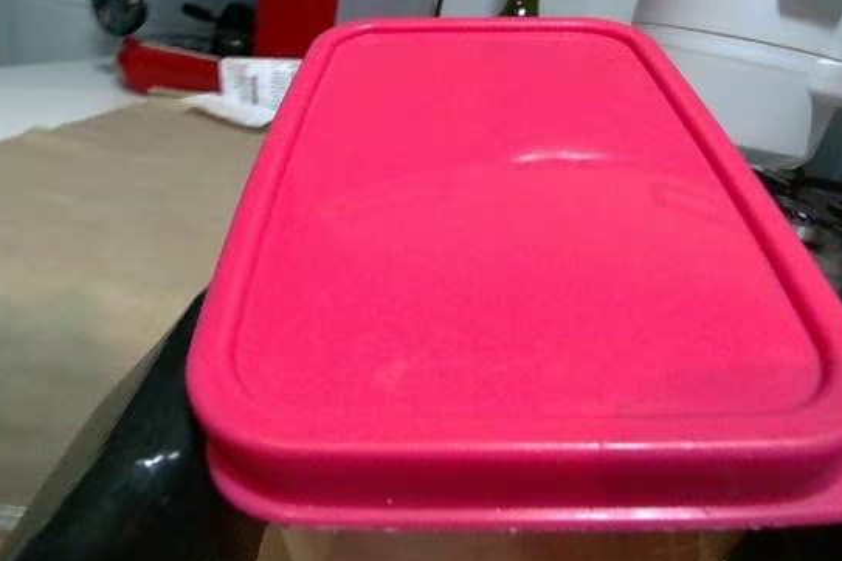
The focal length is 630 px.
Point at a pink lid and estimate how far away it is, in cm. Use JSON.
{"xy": [535, 251], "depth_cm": 6.6}
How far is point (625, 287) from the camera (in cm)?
6.3
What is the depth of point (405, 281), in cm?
6.4
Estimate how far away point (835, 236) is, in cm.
38.7
